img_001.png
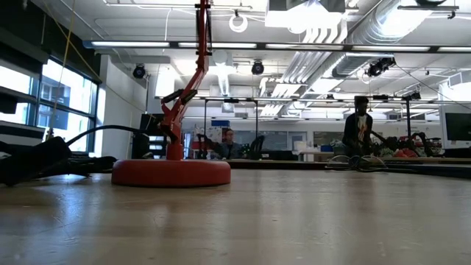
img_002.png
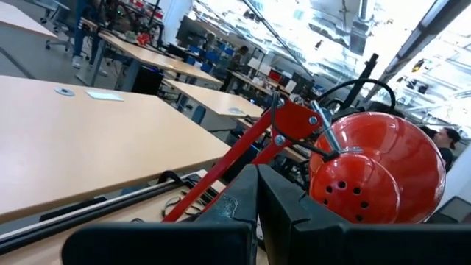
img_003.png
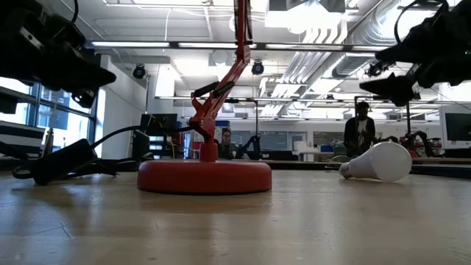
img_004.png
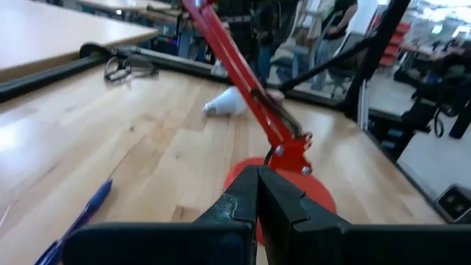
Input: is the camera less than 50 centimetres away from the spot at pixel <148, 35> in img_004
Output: no
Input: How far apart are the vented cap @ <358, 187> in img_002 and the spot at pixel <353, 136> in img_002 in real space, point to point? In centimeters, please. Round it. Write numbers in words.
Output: nine centimetres
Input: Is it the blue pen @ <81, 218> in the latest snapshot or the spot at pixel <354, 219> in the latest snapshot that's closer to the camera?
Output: the blue pen @ <81, 218> in the latest snapshot
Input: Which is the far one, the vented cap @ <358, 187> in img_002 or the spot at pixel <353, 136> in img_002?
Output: the spot at pixel <353, 136> in img_002
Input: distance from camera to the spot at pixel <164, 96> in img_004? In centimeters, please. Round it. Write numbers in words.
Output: fifty-five centimetres
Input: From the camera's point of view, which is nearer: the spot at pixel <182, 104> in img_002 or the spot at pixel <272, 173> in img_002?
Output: the spot at pixel <272, 173> in img_002
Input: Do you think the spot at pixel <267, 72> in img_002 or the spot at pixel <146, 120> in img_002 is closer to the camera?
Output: the spot at pixel <146, 120> in img_002
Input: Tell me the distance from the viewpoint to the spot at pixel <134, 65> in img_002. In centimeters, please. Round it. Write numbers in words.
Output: three hundred nine centimetres
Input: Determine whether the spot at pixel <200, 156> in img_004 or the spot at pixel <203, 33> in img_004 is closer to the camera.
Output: the spot at pixel <203, 33> in img_004
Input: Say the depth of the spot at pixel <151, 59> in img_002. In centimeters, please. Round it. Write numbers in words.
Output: two hundred ninety-five centimetres
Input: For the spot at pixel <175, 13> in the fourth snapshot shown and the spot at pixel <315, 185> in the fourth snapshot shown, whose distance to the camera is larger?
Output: the spot at pixel <175, 13> in the fourth snapshot shown
